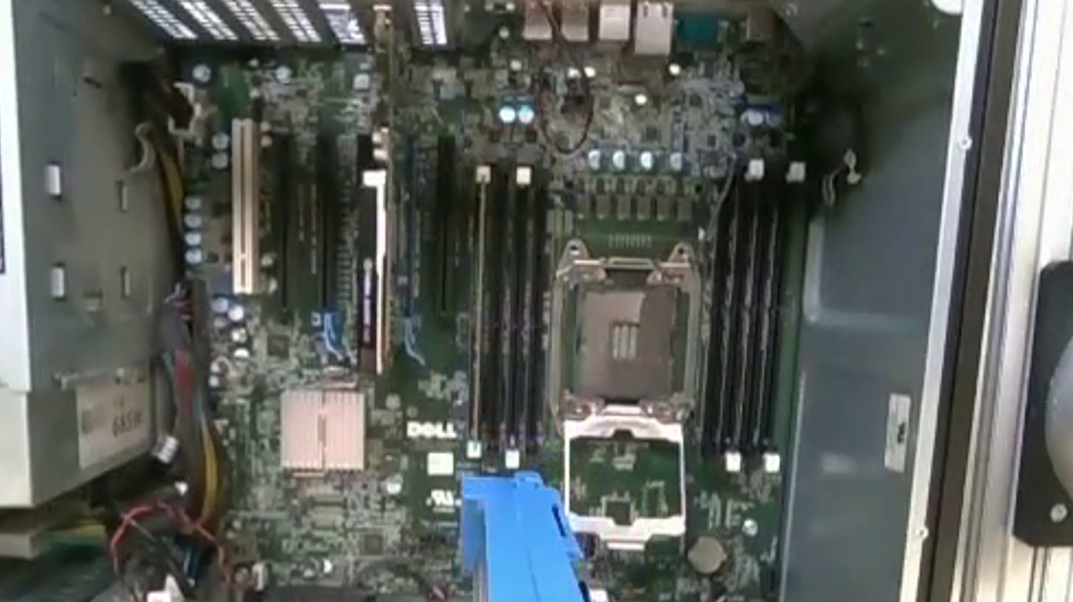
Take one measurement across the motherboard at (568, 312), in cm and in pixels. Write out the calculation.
Real span ≈ 30.9 cm
Edges: (211, 309), (795, 315)
Span in the image = sqrt((795 - 211)^2 + (315 - 309)^2) = 584 px
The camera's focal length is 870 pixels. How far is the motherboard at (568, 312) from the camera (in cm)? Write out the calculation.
Distance from the camera = focal length * real span / span in the image = 870 * 30.9 / 584 = 46.0 cm
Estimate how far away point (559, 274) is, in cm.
45.6
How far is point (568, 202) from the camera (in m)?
0.451
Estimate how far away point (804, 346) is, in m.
0.459
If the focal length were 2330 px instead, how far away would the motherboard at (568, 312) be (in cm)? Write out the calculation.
Distance from the camera = focal length * real span / span in the image = 2330 * 30.9 / 584 = 123.3 cm
